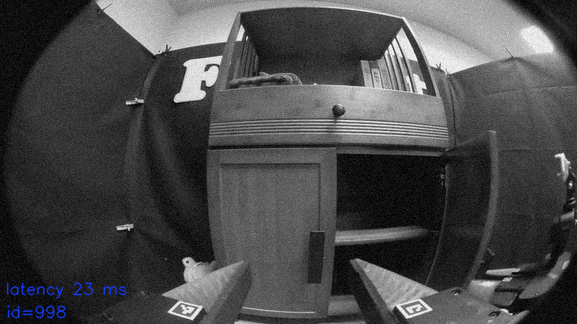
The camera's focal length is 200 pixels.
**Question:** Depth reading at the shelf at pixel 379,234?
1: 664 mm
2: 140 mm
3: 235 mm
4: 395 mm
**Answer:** 4

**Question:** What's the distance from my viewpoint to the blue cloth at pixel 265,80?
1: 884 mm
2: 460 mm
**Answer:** 2

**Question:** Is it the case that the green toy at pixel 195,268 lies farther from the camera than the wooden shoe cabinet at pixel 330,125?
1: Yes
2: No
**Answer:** 1

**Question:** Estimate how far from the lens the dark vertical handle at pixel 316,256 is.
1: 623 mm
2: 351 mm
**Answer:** 2

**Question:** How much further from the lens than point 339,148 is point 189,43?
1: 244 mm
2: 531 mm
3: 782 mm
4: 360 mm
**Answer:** 2

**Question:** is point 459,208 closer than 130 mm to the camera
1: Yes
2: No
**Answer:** 2

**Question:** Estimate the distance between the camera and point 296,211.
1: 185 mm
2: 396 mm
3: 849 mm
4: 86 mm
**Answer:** 2

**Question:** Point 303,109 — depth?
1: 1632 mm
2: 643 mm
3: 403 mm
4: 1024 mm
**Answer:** 3

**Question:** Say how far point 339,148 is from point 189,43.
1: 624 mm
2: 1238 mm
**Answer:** 2

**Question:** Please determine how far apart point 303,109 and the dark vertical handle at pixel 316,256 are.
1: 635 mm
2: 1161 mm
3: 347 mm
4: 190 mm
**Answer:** 3

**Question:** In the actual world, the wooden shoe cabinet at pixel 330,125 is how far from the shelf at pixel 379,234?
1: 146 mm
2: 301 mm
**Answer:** 2

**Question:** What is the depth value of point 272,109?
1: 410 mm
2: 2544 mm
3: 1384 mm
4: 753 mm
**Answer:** 1

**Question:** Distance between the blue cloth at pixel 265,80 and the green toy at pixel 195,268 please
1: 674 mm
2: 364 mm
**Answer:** 1

